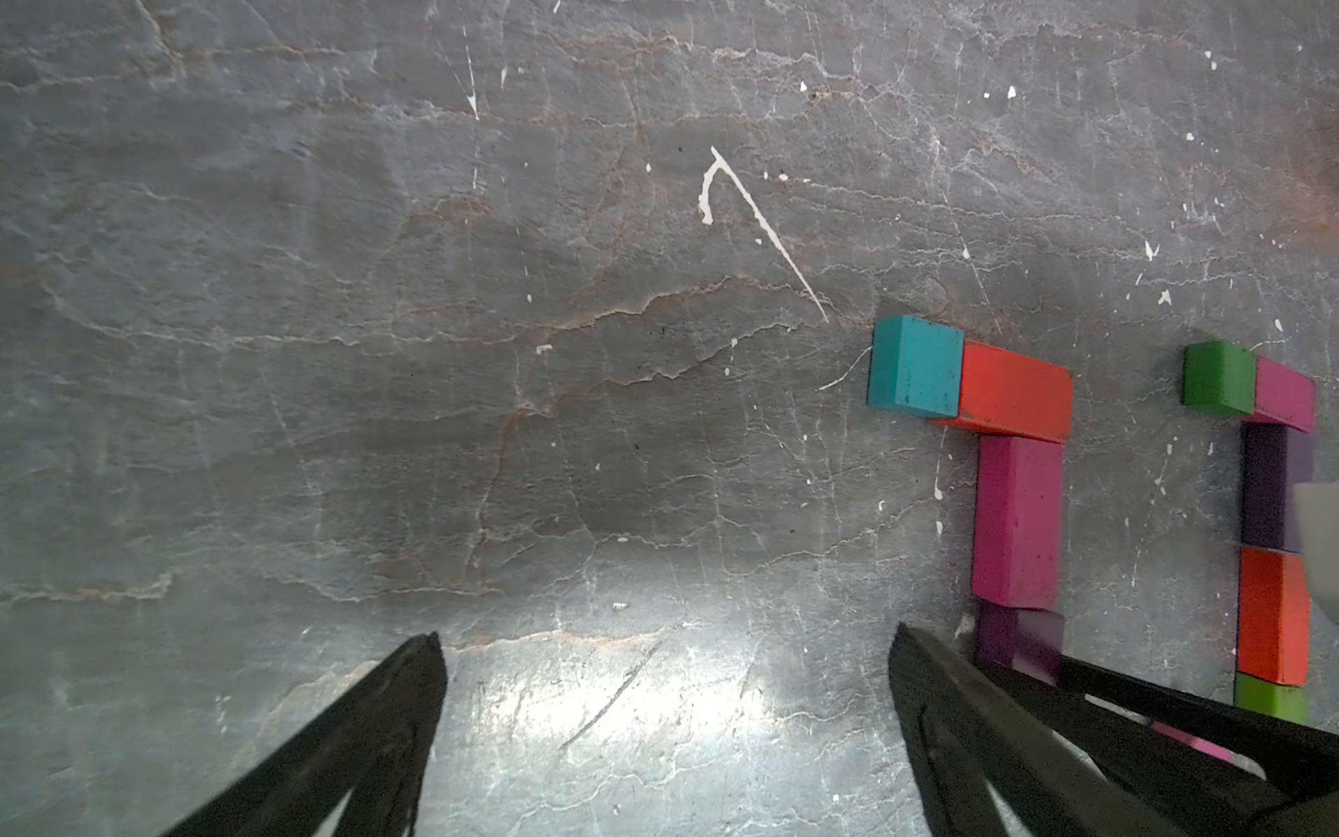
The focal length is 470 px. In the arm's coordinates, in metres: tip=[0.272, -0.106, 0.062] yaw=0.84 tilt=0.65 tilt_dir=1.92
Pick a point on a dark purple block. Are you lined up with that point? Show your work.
Dark purple block: pixel (1020, 637)
Going straight down, the gripper lands at: (611, 592)
Offset right in the image ~ 0.154 m
Offset up in the image ~ -0.027 m
Image right, in the arm's axes = (cos(yaw), sin(yaw)) = (cos(0.84), sin(0.84)) = (0.667, 0.745)
Image up, in the arm's axes = (-sin(yaw), cos(yaw)) = (-0.745, 0.667)
Move = offset right * image right + offset up * image up = 0.154 * (0.667, 0.745) + (-0.027) * (-0.745, 0.667) = (0.123, 0.097) m
Target = tip + move = (0.272, -0.106) + (0.123, 0.097) = (0.395, -0.009) m
Length of the move = sqrt(0.123**2 + 0.097**2) = 0.157 m
Lined up (within 0.02 m)? 0.157 >= 0.02, so no
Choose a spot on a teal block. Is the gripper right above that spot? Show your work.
Teal block: pixel (918, 350)
Going straight down, the gripper lands at: (611, 592)
Offset right in the image ~ 0.105 m
Offset up in the image ~ 0.073 m
Image right, in the arm's axes = (cos(yaw), sin(yaw)) = (cos(0.84), sin(0.84)) = (0.667, 0.745)
Image up, in the arm's axes = (-sin(yaw), cos(yaw)) = (-0.745, 0.667)
Move = offset right * image right + offset up * image up = 0.105 * (0.667, 0.745) + 0.073 * (-0.745, 0.667) = (0.016, 0.127) m
Target = tip + move = (0.272, -0.106) + (0.016, 0.127) = (0.288, 0.021) m
Length of the move = sqrt(0.016**2 + 0.127**2) = 0.128 m
Lined up (within 0.02 m)? 0.128 >= 0.02, so no
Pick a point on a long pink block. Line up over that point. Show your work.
Long pink block: pixel (1020, 466)
Going straight down, the gripper lands at: (611, 592)
Offset right in the image ~ 0.156 m
Offset up in the image ~ 0.034 m
Image right, in the arm's axes = (cos(yaw), sin(yaw)) = (cos(0.84), sin(0.84)) = (0.667, 0.745)
Image up, in the arm's axes = (-sin(yaw), cos(yaw)) = (-0.745, 0.667)
Move = offset right * image right + offset up * image up = 0.156 * (0.667, 0.745) + 0.034 * (-0.745, 0.667) = (0.079, 0.139) m
Target = tip + move = (0.272, -0.106) + (0.079, 0.139) = (0.351, 0.033) m
Length of the move = sqrt(0.079**2 + 0.139**2) = 0.160 m
Lined up to begin with (within 0.02 m)? 0.160 >= 0.02, so no
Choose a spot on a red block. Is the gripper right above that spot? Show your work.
Red block: pixel (1015, 399)
Going straight down, the gripper lands at: (611, 592)
Offset right in the image ~ 0.153 m
Offset up in the image ~ 0.058 m
Image right, in the arm's axes = (cos(yaw), sin(yaw)) = (cos(0.84), sin(0.84)) = (0.667, 0.745)
Image up, in the arm's axes = (-sin(yaw), cos(yaw)) = (-0.745, 0.667)
Move = offset right * image right + offset up * image up = 0.153 * (0.667, 0.745) + 0.058 * (-0.745, 0.667) = (0.059, 0.153) m
Target = tip + move = (0.272, -0.106) + (0.059, 0.153) = (0.331, 0.047) m
Length of the move = sqrt(0.059**2 + 0.153**2) = 0.164 m
Lined up (within 0.02 m)? 0.164 >= 0.02, so no
